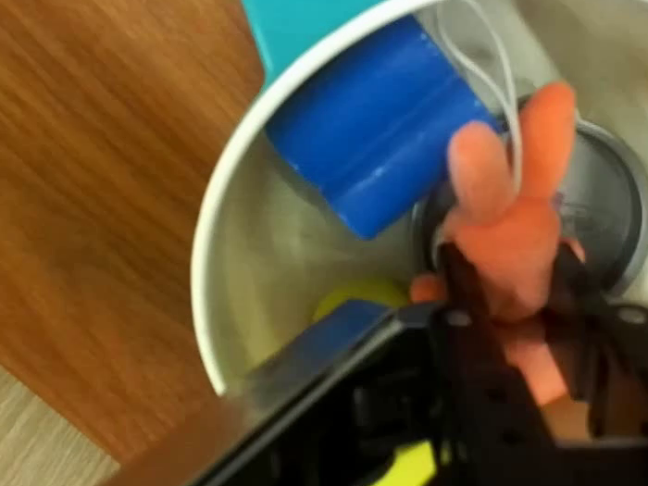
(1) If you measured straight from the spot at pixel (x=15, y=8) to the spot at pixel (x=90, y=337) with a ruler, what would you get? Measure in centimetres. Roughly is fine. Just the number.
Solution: 9
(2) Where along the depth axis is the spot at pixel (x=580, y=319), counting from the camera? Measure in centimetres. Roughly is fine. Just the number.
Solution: 13
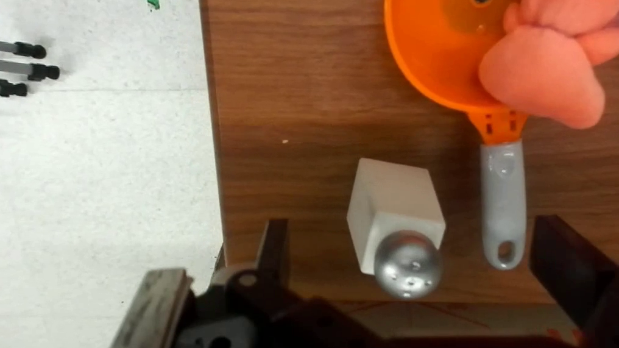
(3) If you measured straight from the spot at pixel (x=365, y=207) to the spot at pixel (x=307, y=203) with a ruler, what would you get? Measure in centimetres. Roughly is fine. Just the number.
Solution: 5
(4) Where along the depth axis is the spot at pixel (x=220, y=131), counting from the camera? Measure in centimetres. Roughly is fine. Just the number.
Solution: 23
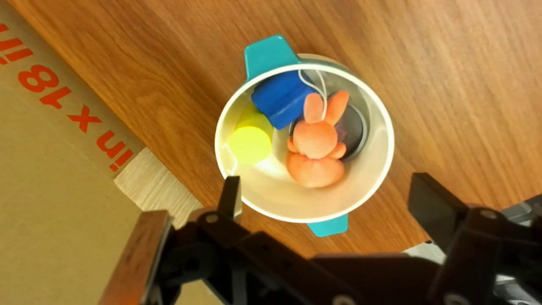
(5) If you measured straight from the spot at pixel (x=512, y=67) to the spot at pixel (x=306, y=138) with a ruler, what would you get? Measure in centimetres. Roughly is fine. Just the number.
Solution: 17
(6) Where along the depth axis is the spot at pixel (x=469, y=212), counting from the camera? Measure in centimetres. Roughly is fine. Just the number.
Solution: 12
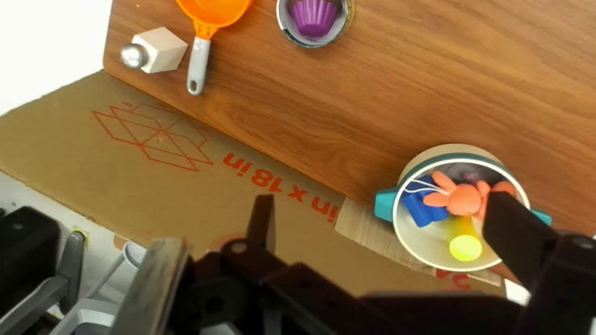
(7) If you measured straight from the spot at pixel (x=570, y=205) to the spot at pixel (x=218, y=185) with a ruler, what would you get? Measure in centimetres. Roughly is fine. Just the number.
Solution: 39
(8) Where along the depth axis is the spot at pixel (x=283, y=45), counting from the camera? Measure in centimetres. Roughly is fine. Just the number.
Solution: 43
